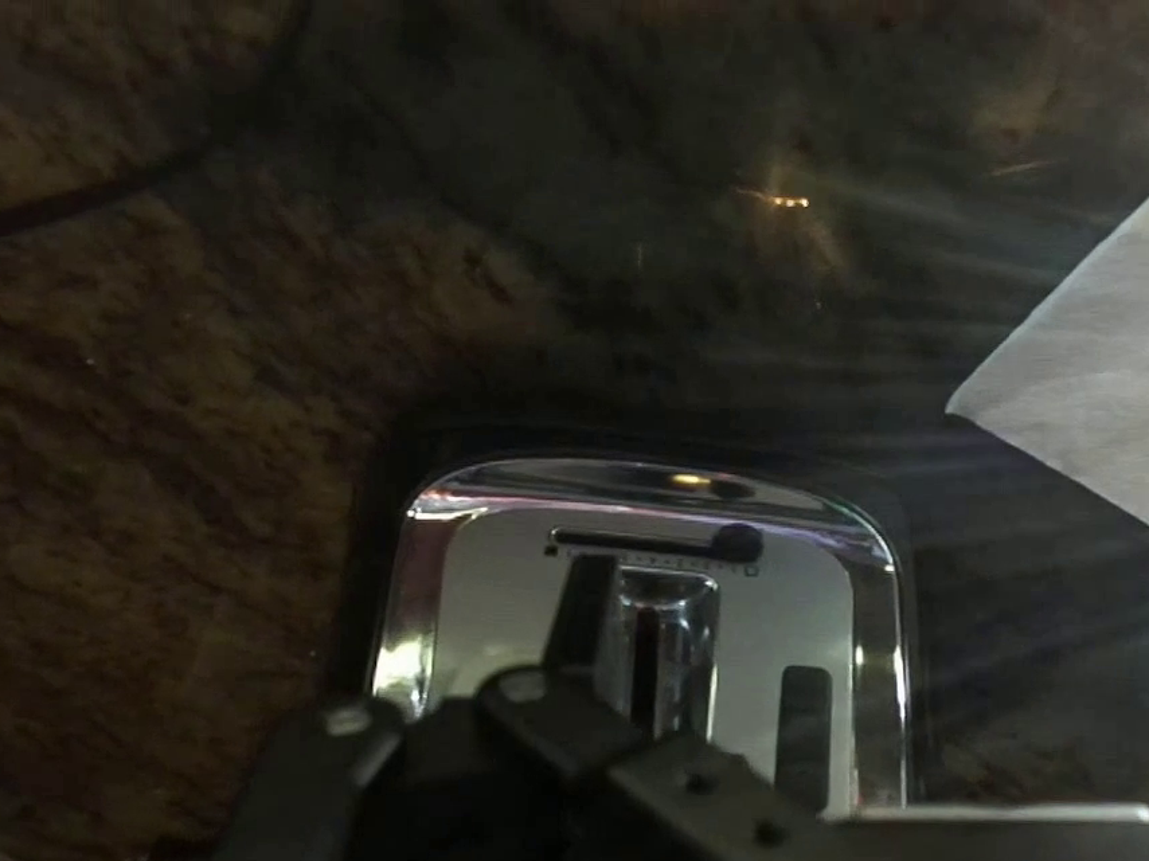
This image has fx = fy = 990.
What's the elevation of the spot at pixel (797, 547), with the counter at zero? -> About 5.3 cm.
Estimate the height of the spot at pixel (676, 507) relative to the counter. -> About 4.5 cm.
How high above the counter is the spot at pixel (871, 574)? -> About 5.9 cm.
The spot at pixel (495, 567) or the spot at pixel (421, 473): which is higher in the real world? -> The spot at pixel (495, 567).
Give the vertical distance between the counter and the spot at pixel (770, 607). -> About 7.0 cm.
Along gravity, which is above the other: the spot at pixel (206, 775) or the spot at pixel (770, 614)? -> The spot at pixel (770, 614).
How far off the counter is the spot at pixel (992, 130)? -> About 0.0 cm.
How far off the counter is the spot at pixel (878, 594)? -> About 6.4 cm.
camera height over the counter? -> About 23.0 cm.
